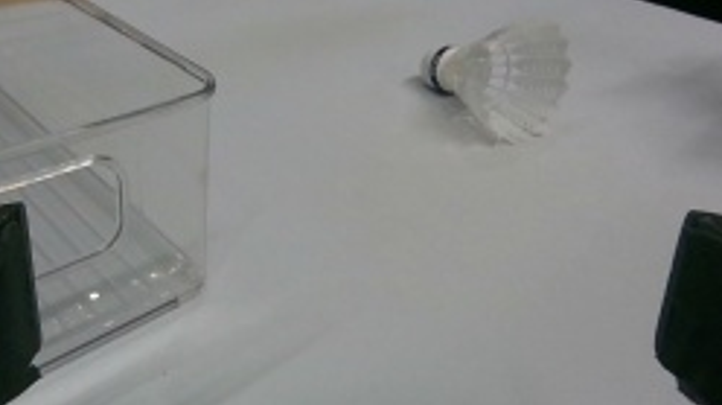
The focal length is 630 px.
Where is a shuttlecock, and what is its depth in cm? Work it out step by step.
Location: (499, 77)
Endpoints: (487, 35), (522, 140)
Span in pixels = sqrt((522 - 487)**2 + (140 - 35)**2) = 111 px
Physical span ~ 6.1 cm
Depth = focal length * physical span / span in pixels = 630 * 6.1 / 111 = 34.6 cm
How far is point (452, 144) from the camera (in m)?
0.325
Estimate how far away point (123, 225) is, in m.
0.179
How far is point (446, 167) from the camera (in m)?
0.306
